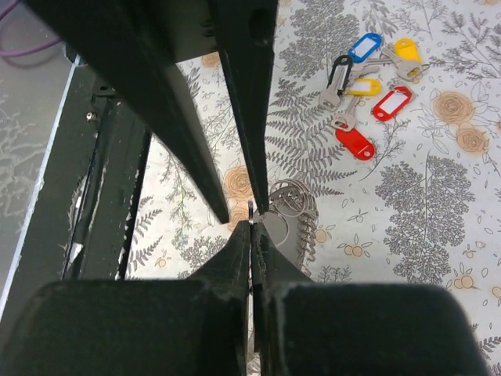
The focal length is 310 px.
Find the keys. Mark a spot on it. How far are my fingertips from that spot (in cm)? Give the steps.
Where the fingertips would meet: pixel (251, 229), depth ≈ 14.9 cm
Keys: pixel (368, 86), depth ≈ 34.1 cm
Ahead = object depth − fingertip depth = 34.1 − 14.9 = 19.2 cm
Right of the fingertips ≈ 12.9 cm
Down from the fingertips ≈ -13.6 cm
Straight-line distance = √(ahead² + right² + down²) = √(19.2² + 12.9² + (-13.6)²) = 26.8 cm
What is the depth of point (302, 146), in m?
0.330
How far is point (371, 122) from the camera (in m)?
0.328
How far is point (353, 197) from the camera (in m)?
0.305
